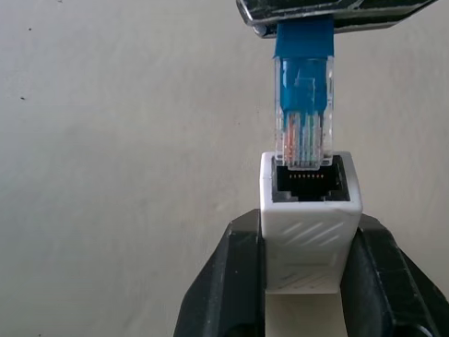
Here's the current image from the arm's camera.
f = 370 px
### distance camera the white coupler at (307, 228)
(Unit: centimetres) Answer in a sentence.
The white coupler at (307, 228) appears at a camera distance of 7.8 centimetres.

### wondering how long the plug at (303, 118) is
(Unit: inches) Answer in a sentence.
Measured end to end, the plug at (303, 118) is approximately 1.2 inches.

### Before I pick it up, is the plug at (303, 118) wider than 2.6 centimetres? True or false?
false

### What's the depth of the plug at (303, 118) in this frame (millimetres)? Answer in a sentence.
The camera sees the plug at (303, 118) at a depth of 74 millimetres.

